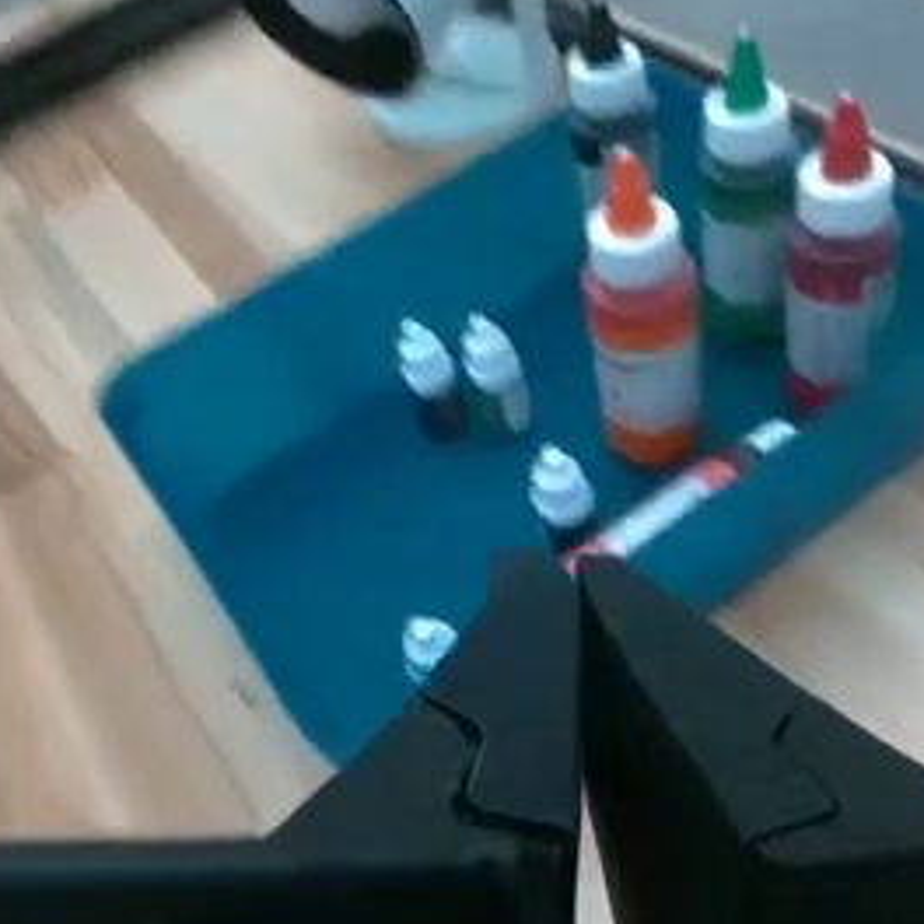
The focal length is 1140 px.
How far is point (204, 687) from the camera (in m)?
0.382
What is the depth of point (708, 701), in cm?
7.4
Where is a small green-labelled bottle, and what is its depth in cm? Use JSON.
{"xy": [750, 148], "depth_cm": 37.2}
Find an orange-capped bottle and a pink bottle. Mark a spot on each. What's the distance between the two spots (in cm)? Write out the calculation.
Orange-capped bottle: at (642, 281), depth ≈ 34.0 cm
Pink bottle: at (845, 253), depth ≈ 34.4 cm
Offset across the image ≈ 6.3 cm
Depth offset = 34.4 − 34.0 = 0.4 cm
Straight-line distance = √(offset across the image² + depth offset²) = √(6.3² + 0.4²) = 6.3 cm
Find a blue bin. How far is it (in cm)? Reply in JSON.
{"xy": [344, 519], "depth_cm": 41.9}
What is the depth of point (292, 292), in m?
0.428
